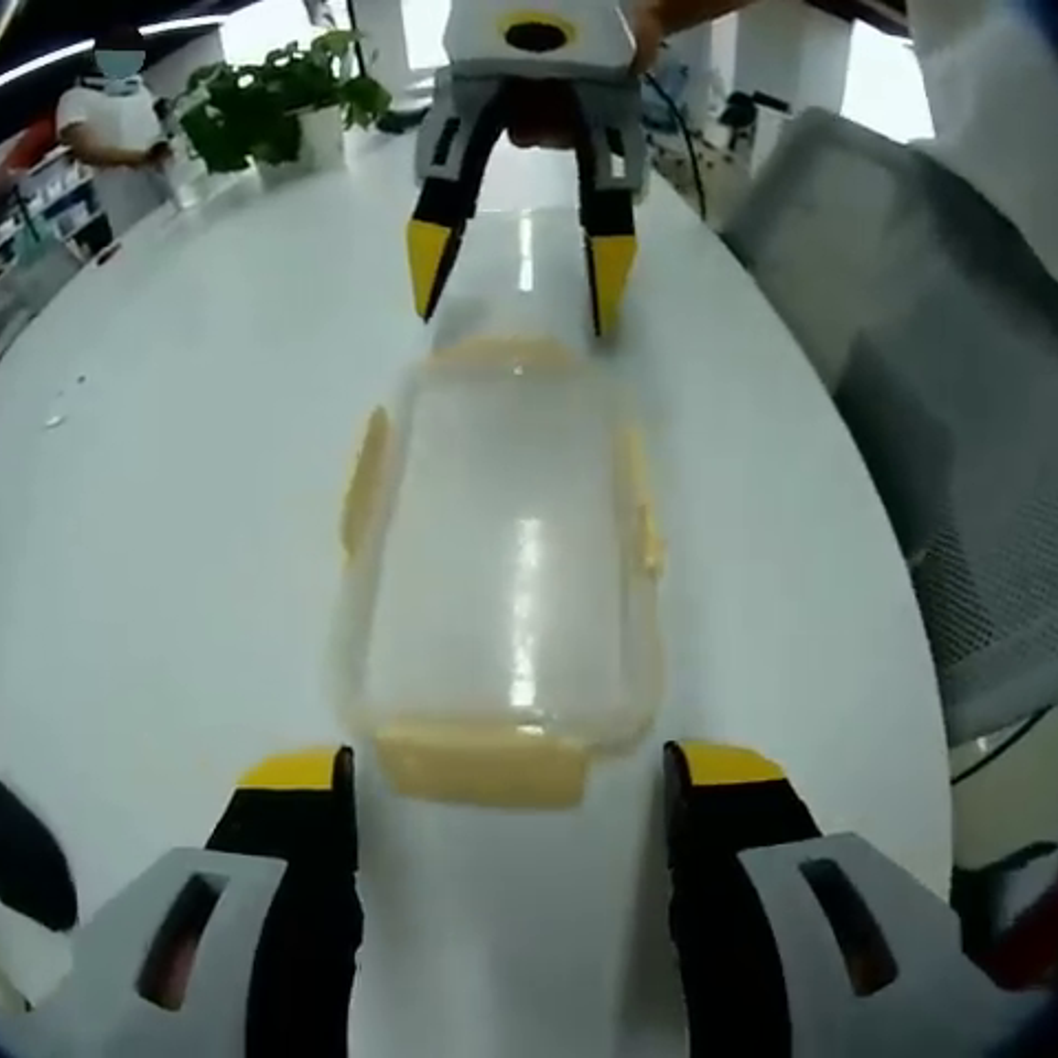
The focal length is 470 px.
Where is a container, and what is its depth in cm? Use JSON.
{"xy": [497, 644], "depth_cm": 15.7}
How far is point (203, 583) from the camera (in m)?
0.17
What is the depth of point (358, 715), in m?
0.14
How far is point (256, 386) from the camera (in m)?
0.24
